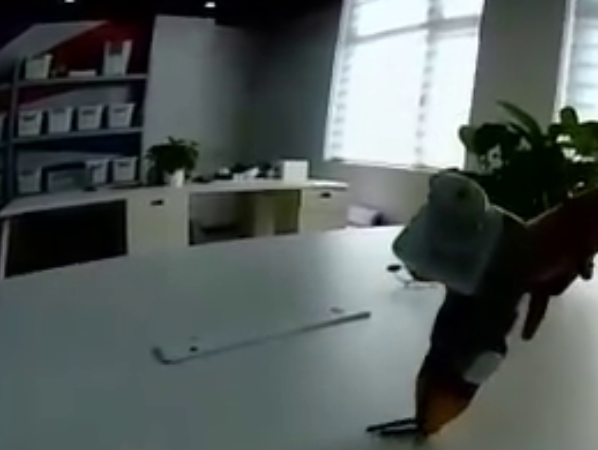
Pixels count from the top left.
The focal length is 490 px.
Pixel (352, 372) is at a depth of 481 millimetres.
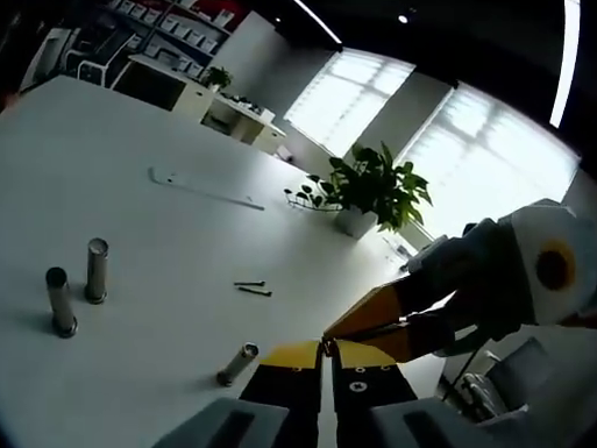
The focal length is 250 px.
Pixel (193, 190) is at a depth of 474 millimetres.
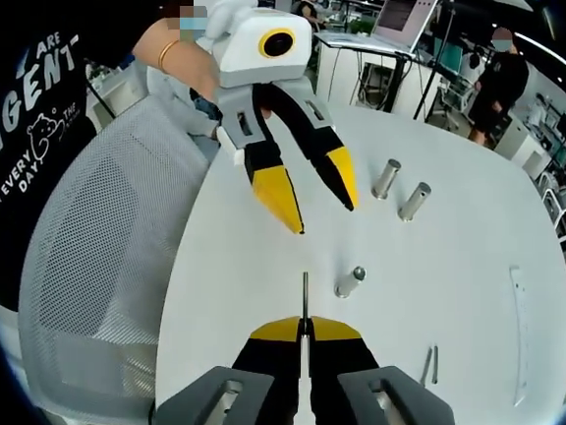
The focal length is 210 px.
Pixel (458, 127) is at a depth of 1985 millimetres.
